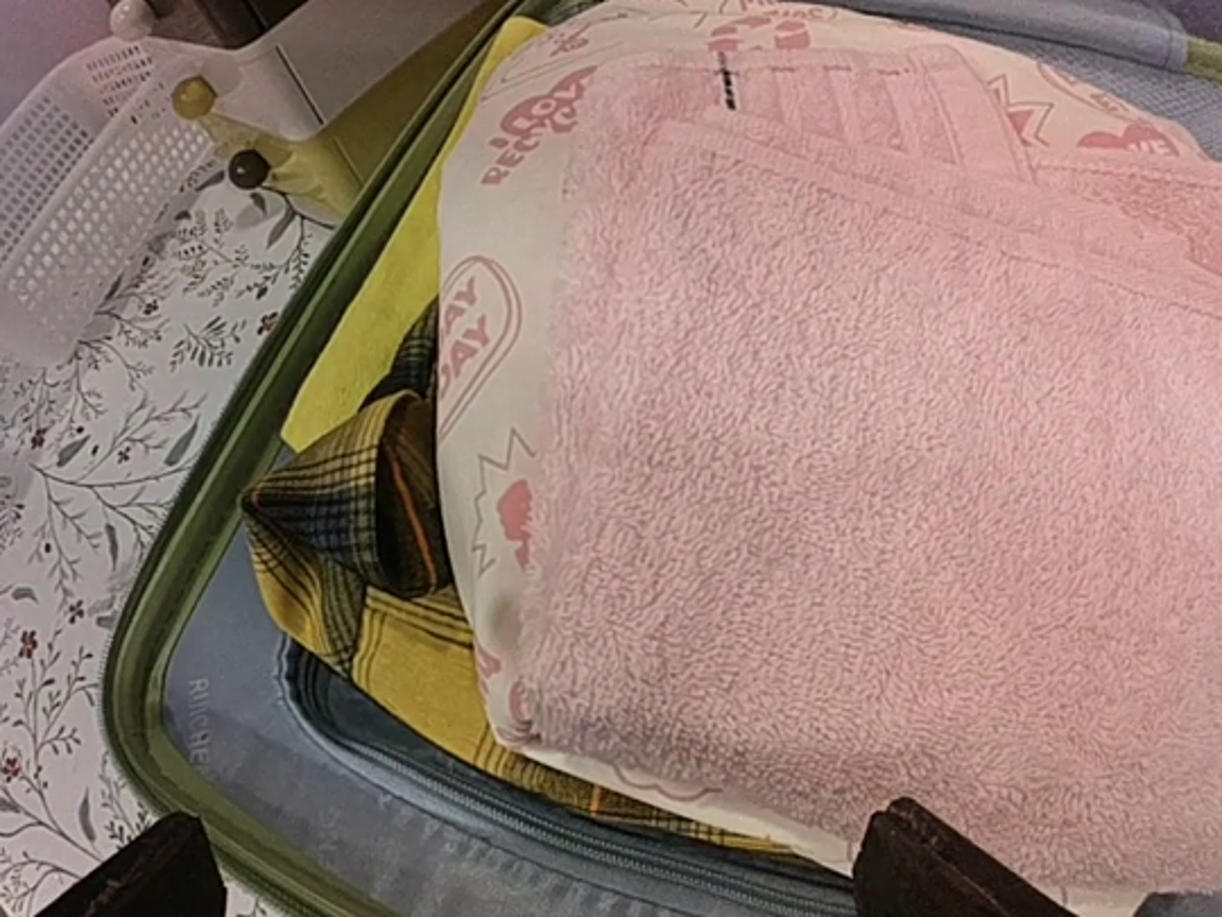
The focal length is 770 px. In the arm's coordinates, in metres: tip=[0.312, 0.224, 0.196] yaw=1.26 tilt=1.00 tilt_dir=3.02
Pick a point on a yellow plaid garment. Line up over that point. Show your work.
Yellow plaid garment: at (367, 562)
Going straight down, the gripper lands at: (654, 865)
Offset right in the picture ≈ -0.046 m
Offset up in the picture ≈ 0.064 m
Picture right, in the arm's axes = (cos(yaw), sin(yaw)) = (cos(1.26), sin(1.26)) = (0.306, 0.952)
Picture up, in the arm's axes = (-sin(yaw), cos(yaw)) = (-0.952, 0.306)
Move = offset right × picture right + offset up × picture up = -0.046 × (0.306, 0.952) + 0.064 × (-0.952, 0.306) = (-0.075, -0.024) m
Target = tip + move = (0.312, 0.224) + (-0.075, -0.024) = (0.237, 0.200) m
Distance to move = √((-0.075)² + (-0.024)²) = 0.079 m
Already lined up (within 0.02 m)? 0.079 ≥ 0.02, so no
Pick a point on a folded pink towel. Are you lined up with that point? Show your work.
Folded pink towel: at (888, 449)
Going straight down, the gripper lands at: (654, 865)
Offset right in the picture ≈ 0.061 m
Offset up in the picture ≈ 0.065 m
Picture right, in the arm's axes = (cos(yaw), sin(yaw)) = (cos(1.26), sin(1.26)) = (0.306, 0.952)
Picture up, in the arm's axes = (-sin(yaw), cos(yaw)) = (-0.952, 0.306)
Move = offset right × picture right + offset up × picture up = 0.061 × (0.306, 0.952) + 0.065 × (-0.952, 0.306) = (-0.043, 0.078) m
Target = tip + move = (0.312, 0.224) + (-0.043, 0.078) = (0.269, 0.302) m
Distance to move = √((-0.043)² + 0.078²) = 0.089 m
Lined up (within 0.02 m)? 0.089 ≥ 0.02, so no
